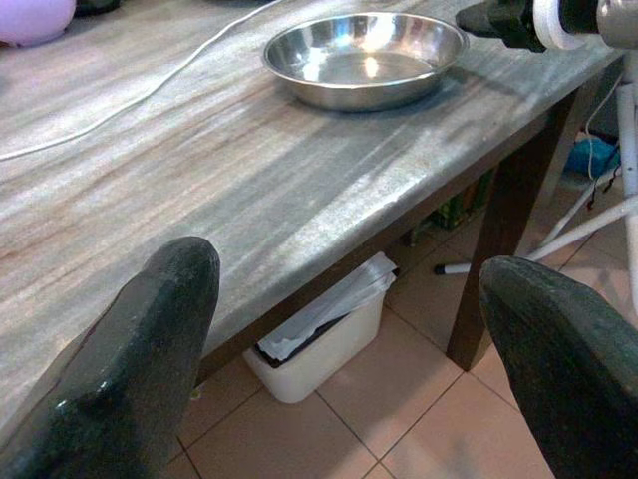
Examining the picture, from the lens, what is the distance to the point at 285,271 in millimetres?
196

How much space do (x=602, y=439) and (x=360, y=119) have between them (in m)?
0.253

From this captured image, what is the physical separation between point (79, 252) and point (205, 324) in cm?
15.8

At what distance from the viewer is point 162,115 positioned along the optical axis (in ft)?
1.036

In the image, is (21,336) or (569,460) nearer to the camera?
(569,460)

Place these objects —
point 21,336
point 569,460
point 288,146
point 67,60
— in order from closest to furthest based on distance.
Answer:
point 569,460 < point 21,336 < point 288,146 < point 67,60

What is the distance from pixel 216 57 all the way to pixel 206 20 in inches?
5.03

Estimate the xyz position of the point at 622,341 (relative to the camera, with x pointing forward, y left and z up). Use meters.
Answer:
(0.061, -0.046, -0.016)

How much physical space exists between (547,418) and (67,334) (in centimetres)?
18.4

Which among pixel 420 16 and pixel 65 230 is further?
pixel 420 16

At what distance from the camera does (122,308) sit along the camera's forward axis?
0.066 meters

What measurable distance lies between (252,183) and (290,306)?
0.262ft

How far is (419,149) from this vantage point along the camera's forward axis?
0.832 feet

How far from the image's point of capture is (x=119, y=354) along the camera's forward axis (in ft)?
0.190

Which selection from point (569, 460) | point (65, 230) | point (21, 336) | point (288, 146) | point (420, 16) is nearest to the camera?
point (569, 460)

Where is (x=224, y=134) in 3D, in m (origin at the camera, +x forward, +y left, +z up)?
(0.286, 0.068, 0.073)

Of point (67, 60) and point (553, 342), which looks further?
point (67, 60)

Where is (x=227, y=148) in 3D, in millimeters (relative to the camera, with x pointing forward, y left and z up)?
(273, 63, 60)

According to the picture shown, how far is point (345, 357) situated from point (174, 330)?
2.804ft

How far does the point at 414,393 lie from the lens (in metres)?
0.867

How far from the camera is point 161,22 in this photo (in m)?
0.495

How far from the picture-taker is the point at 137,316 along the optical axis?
0.064m

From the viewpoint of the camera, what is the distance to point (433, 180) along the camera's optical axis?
239 millimetres
